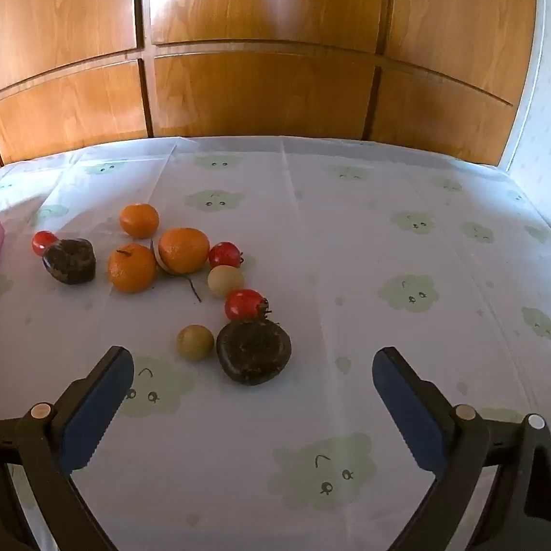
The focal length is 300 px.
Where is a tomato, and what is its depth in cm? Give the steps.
Pixel: (225, 254)
Endpoints: (208, 255), (241, 254)
Apparent span = √((241 - 208)² + (255 - 254)²) = 33 px
Actual span ≈ 2.6 cm
Distance = focal length · actual span / apparent span = 300 · 2.6 / 33 = 23.6 cm
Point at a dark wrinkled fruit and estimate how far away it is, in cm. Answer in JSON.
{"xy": [70, 260], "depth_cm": 21.0}
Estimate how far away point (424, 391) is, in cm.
7.0
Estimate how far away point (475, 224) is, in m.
0.32
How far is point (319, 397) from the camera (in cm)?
16.8
